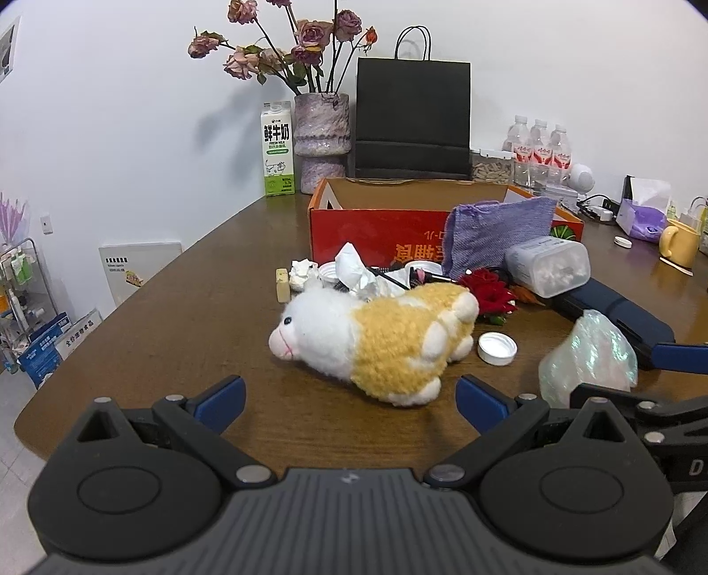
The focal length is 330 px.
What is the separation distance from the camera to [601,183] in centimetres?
71.8

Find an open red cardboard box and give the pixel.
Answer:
[376, 225]

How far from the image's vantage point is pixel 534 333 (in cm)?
25.4

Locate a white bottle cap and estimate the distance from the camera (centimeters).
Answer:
(497, 347), 22.7 centimeters

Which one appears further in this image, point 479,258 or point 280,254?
point 280,254

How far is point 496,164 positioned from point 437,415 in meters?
0.665

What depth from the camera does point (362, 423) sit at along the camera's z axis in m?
0.182

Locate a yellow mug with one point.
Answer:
[679,236]

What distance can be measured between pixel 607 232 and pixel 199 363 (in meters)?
0.777

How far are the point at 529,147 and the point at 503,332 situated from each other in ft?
2.190

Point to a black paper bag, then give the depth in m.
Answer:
(414,112), 0.630 m

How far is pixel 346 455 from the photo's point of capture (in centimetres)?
16.3

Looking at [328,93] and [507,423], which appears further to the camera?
[328,93]

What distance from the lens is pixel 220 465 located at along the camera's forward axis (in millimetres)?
61

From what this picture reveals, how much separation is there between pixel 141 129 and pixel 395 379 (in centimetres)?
108.6

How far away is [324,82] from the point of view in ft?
2.135

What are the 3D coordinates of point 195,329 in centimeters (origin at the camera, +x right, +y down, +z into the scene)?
(-13.7, 2.9, 26.7)

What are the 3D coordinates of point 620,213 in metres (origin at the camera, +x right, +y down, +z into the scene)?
(0.664, -0.205, 0.595)

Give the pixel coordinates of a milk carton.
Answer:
(278,147)

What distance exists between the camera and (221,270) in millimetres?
374

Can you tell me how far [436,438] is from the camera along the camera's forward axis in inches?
6.69

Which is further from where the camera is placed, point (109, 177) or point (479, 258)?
point (109, 177)
